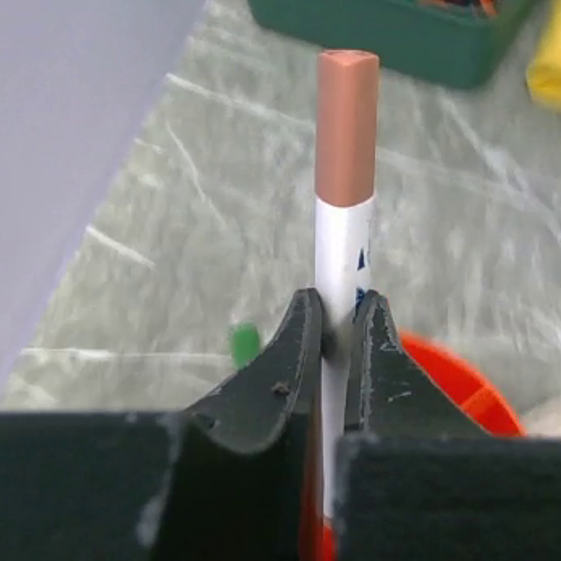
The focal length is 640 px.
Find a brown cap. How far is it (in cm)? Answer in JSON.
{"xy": [350, 75], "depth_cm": 12.3}
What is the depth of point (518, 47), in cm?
50.7
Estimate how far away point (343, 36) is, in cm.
49.1
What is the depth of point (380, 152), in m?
0.46
